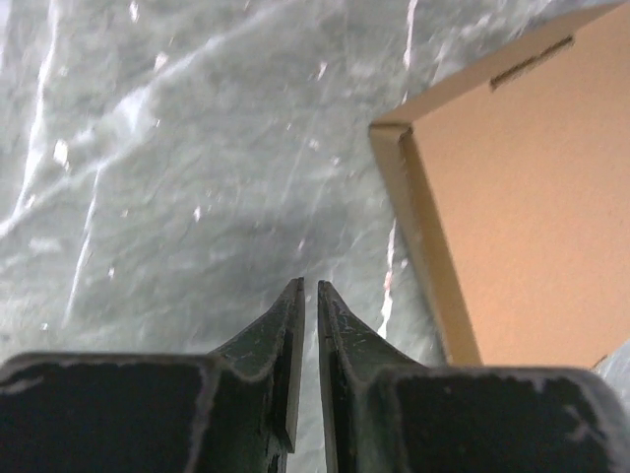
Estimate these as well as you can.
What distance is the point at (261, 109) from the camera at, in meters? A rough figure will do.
Roughly 0.15 meters
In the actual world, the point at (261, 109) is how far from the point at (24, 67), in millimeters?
Roughly 76 millimeters
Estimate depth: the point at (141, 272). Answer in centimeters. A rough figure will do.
Roughly 15 centimeters
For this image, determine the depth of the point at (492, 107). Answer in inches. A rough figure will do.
Roughly 6 inches
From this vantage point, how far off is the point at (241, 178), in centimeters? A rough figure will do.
Roughly 15 centimeters
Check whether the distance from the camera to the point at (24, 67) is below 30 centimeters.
Yes
